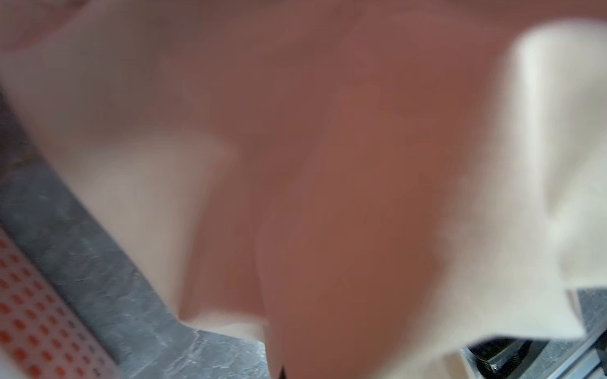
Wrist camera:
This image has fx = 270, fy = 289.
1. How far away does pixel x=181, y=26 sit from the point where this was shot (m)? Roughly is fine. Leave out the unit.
0.19
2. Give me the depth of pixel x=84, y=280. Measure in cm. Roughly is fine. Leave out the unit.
21
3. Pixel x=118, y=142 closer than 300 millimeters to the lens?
Yes.
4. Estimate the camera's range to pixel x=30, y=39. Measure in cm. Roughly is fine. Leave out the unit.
18
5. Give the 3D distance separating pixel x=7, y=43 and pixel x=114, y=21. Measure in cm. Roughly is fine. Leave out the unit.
6
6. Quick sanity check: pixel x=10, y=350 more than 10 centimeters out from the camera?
Yes.
